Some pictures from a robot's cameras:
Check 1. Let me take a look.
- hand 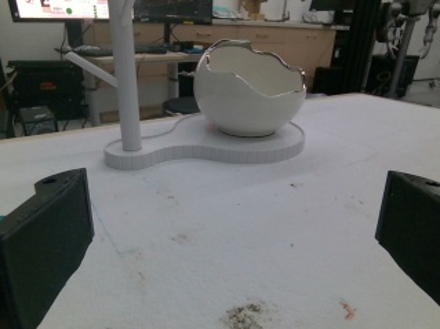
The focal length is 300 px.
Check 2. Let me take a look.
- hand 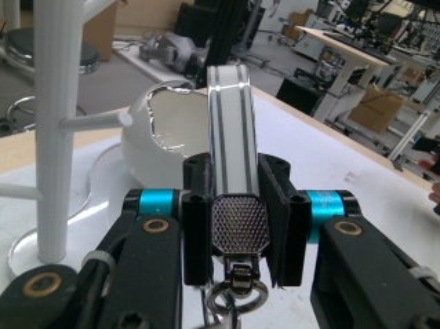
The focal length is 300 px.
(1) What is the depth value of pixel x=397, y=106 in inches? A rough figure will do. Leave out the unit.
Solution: 118
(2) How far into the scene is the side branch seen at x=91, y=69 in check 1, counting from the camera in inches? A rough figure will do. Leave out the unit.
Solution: 11
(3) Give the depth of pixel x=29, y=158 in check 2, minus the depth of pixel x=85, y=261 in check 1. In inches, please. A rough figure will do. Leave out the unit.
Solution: 6
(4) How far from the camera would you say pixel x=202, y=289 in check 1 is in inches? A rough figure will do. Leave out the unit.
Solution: 7
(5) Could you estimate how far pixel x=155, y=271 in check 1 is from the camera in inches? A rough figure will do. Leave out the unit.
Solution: 7
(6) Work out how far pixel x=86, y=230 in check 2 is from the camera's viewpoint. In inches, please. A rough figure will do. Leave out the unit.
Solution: 10
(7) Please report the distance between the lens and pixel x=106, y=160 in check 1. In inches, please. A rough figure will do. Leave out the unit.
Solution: 12
